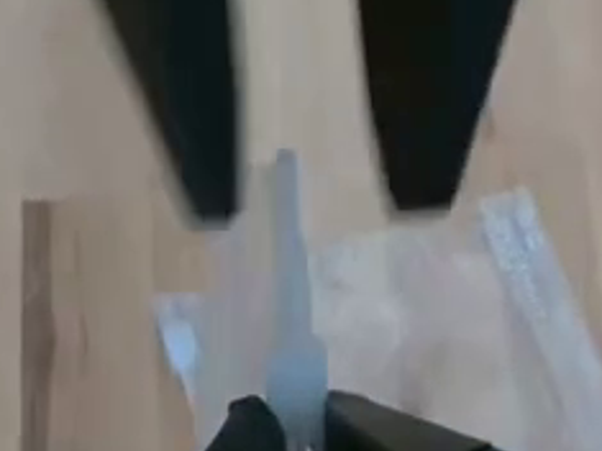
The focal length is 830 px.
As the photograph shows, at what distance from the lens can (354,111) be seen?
1.049ft

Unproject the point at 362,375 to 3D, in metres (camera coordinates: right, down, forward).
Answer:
(0.021, 0.053, 0.292)

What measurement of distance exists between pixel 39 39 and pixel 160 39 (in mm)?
213

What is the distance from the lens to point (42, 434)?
252 mm

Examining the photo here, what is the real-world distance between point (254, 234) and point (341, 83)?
0.071m

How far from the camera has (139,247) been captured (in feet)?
0.914

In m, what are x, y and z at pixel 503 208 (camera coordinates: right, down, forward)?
(0.076, -0.006, 0.329)

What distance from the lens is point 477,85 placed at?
0.108 m

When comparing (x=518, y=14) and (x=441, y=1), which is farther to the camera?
(x=518, y=14)

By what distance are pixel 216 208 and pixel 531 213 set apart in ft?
0.831

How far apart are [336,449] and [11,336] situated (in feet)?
0.633

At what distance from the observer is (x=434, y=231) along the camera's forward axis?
1.039 ft

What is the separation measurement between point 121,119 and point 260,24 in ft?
0.218

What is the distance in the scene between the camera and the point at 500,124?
1.114 ft

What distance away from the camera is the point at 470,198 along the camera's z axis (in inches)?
12.83

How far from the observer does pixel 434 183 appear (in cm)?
10.9

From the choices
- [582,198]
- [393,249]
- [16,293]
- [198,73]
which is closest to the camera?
[198,73]

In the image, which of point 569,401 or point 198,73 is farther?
point 569,401

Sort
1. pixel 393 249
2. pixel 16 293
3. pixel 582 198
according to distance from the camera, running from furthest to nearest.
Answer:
pixel 582 198
pixel 393 249
pixel 16 293

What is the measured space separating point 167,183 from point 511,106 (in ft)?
0.471

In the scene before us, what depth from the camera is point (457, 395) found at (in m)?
0.302

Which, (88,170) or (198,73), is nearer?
(198,73)

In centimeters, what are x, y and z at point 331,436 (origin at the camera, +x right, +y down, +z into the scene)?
(0.3, 2.4, 9.3)
